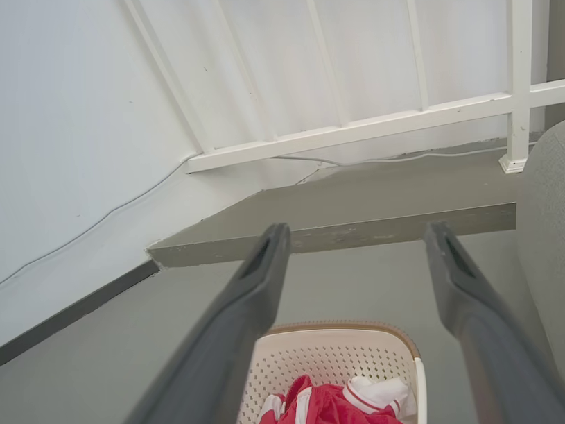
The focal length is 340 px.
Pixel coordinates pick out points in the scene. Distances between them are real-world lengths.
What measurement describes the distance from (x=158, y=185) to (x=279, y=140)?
0.357m

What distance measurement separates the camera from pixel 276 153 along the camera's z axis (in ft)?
2.905

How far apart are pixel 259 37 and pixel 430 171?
1.951 ft

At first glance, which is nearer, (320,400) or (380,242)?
(320,400)

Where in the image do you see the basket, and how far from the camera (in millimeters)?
(324,355), 516 millimeters

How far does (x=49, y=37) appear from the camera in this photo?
0.784 m

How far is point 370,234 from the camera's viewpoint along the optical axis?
783 mm

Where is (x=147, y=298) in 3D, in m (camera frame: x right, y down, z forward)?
(-0.348, 0.228, 0.974)

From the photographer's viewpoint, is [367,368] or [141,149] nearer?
[367,368]

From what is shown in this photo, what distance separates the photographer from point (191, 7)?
862mm

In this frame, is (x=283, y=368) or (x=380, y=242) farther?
(x=380, y=242)

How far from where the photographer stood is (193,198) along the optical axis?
1039mm

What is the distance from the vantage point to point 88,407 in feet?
2.416

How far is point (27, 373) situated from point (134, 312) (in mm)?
263

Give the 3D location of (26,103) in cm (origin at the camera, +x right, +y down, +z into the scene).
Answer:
(-54.1, -23.4, 81.1)

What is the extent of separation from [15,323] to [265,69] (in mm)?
925

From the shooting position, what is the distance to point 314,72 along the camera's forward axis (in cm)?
97.1

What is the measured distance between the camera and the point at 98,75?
2.766 feet
